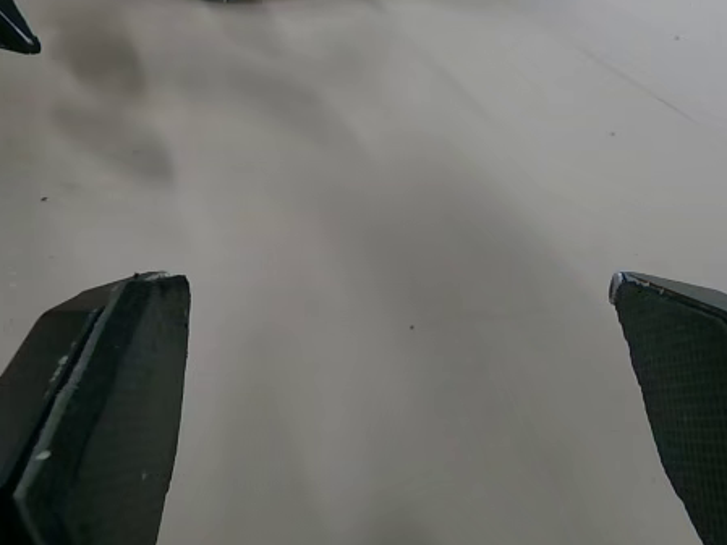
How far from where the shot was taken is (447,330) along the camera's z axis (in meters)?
0.171

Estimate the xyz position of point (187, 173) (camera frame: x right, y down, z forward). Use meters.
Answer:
(-0.060, -0.033, 0.210)

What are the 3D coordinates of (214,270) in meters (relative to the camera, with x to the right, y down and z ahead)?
(-0.042, -0.001, 0.177)

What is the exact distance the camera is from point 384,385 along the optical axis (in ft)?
0.505

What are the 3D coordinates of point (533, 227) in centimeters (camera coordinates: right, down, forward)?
(5.7, -1.5, 21.2)

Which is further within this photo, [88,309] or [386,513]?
[386,513]

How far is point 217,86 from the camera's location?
253 millimetres

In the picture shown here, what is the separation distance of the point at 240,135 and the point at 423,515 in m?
0.152

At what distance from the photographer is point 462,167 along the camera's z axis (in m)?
0.232

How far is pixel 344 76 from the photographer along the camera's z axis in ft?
0.888

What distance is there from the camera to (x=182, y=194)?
0.202m

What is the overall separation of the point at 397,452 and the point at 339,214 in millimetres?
87

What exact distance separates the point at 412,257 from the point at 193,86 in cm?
12.5

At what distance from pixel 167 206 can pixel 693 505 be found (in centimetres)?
16.2

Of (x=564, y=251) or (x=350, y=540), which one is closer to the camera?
(x=350, y=540)

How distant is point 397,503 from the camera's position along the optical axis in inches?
5.21

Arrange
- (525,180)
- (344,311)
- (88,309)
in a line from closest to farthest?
(88,309) < (344,311) < (525,180)

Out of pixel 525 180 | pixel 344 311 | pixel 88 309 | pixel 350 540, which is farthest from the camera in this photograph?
pixel 525 180

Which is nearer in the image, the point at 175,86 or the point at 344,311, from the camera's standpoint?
the point at 344,311

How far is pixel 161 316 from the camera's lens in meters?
0.085

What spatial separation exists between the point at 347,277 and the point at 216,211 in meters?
0.049

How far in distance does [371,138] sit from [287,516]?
150mm

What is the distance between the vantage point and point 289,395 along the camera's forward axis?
0.486ft
